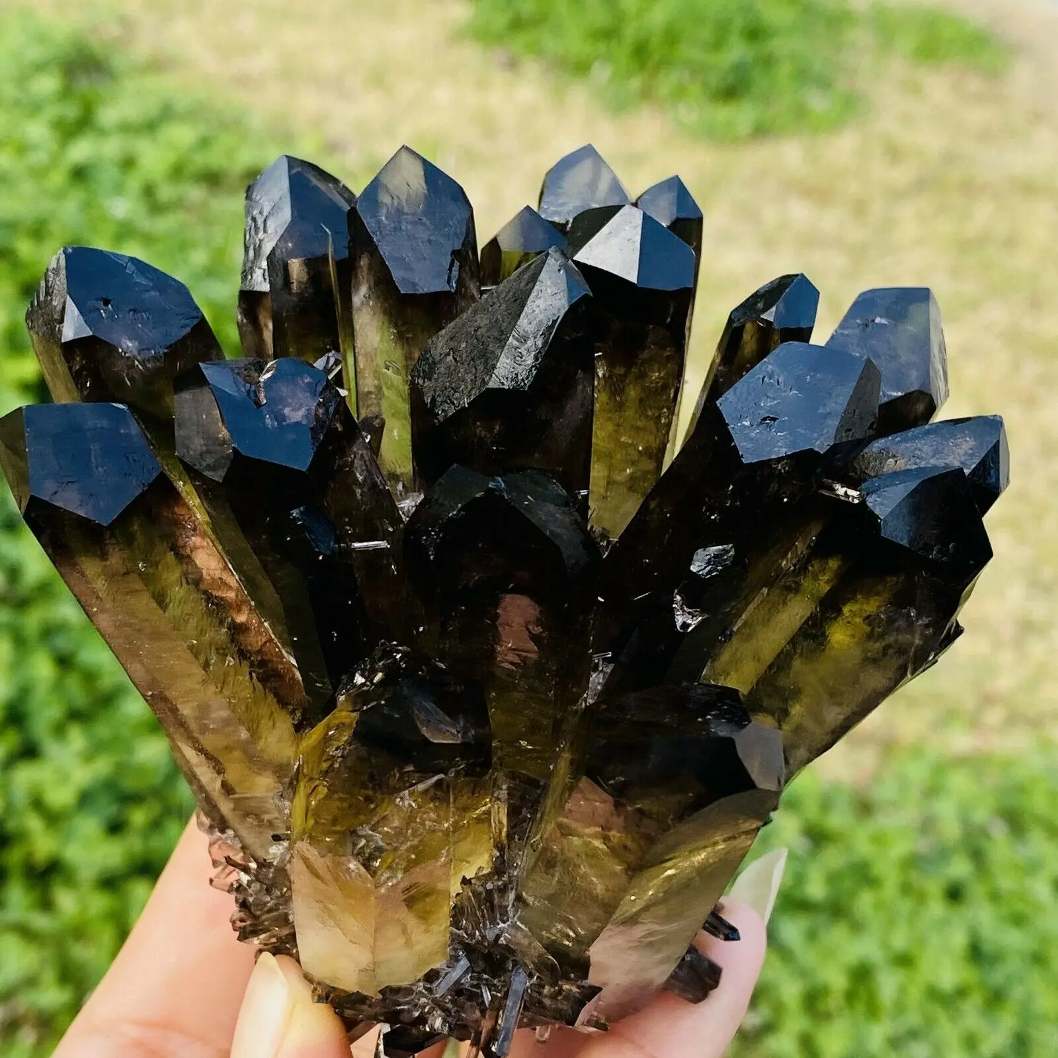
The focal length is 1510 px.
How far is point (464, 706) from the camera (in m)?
0.17
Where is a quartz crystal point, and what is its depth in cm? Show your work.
Pixel: (137, 370)
Edge pixels: (68, 246), (287, 643)
Size in the image = sqrt((287 - 68)^2 + (643 - 246)^2) = 453 px
Actual size: about 5.7 cm
Distance = focal length * actual size / size in the image = 1510 * 5.7 / 453 = 19.0 cm
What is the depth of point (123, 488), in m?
0.17
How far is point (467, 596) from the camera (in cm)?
17.3
